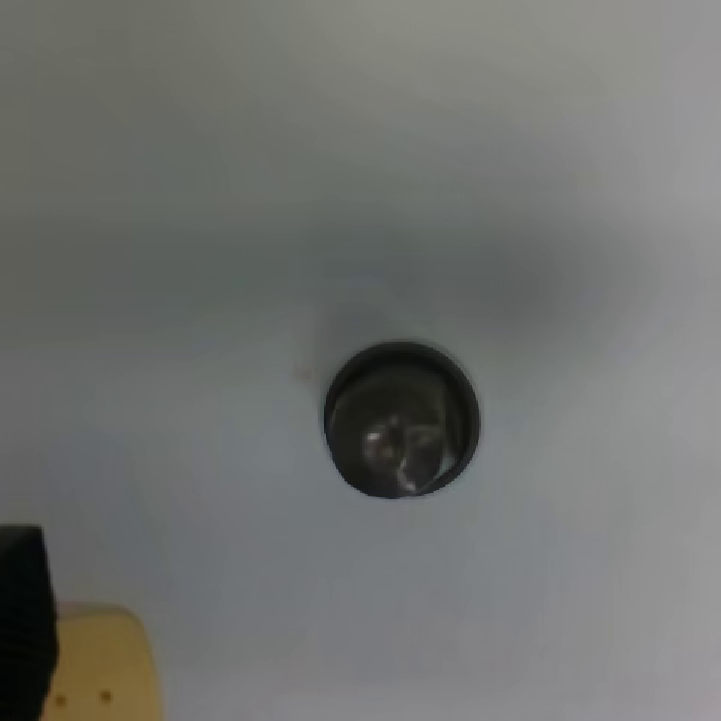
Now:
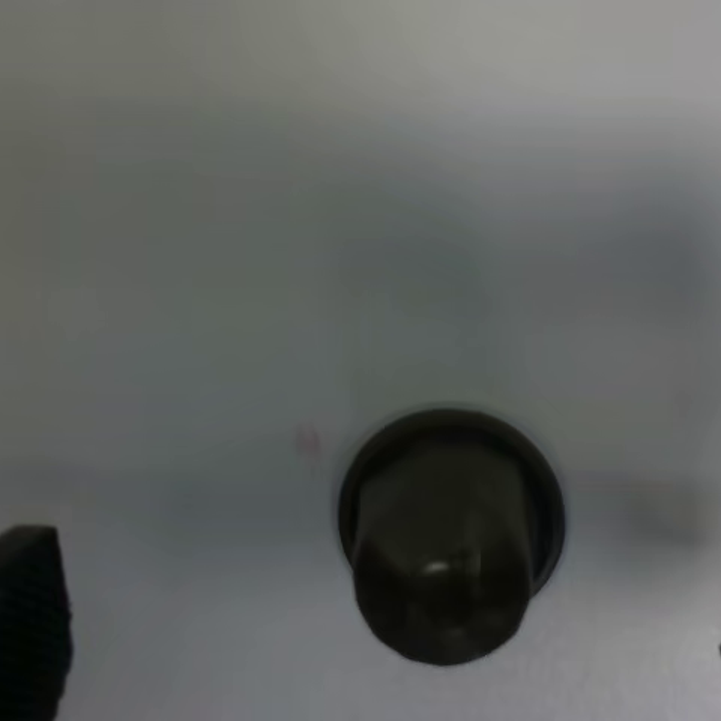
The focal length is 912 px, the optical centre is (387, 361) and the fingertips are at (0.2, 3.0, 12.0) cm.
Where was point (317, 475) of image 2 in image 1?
[307, 389]
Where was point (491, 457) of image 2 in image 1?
[424, 372]
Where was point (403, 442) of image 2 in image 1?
[366, 365]
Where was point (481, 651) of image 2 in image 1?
[416, 487]
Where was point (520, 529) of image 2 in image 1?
[441, 410]
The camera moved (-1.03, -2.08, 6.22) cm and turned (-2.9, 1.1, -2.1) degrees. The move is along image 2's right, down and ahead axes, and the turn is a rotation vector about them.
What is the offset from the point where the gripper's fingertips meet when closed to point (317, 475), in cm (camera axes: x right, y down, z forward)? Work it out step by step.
In image 1: (307, 389)
Lens distortion: small
With the camera's turn undone = (307, 389) rotated by (2.9, -1.1, 2.1) degrees = (289, 340)
Parallax in y = 340 − 475 = -135 px
Pixels from centre = 340 − 361 = -21 px
Depth = (focal length × move down − pixels from centre × move ahead) / parallax = (912 × (-2.08) − (-21) × 6.22) / (-135) = (-1896.96 − (-130.62)) / (-135) = -1766.34 / (-135) = 13.1 cm
Right of the camera = (x − centre x) × depth / focal length = (317 − 387) × 13.1 / 912 = -1.0 cm
Down from the camera = (y − centre y) × depth / focal length = (475 − 361) × 13.1 / 912 = 1.6 cm
From the fingertips = (right, down, depth) − fingertips = (-1.0, 1.6, 13.1) − (0.2, 3.0, 12.0) = (-1.2, -1.4, 1.1) cm
Between the fingers? no
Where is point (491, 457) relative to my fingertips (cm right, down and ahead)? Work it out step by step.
In image 1: (424, 372)
Lens distortion: small
With the camera's turn undone = (424, 372) rotated by (2.9, -1.1, 2.1) degrees = (407, 327)
Parallax in y = 327 − 457 = -130 px
Pixels from centre = 327 − 361 = -34 px
Depth = (focal length × move down − pixels from centre × move ahead) / parallax = (912 × (-2.08) − (-34) × 6.22) / (-130) = (-1896.96 − (-211.48)) / (-130) = -1685.48 / (-130) = 13.0 cm
Right of the camera = (x − centre x) × depth / focal length = (491 − 387) × 13.0 / 912 = 1.5 cm
Down from the camera = (y − centre y) × depth / focal length = (457 − 361) × 13.0 / 912 = 1.4 cm
From the fingertips = (right, down, depth) − fingertips = (1.5, 1.4, 13.0) − (0.2, 3.0, 12.0) = (1.3, -1.6, 1.0) cm
Between the fingers? maybe
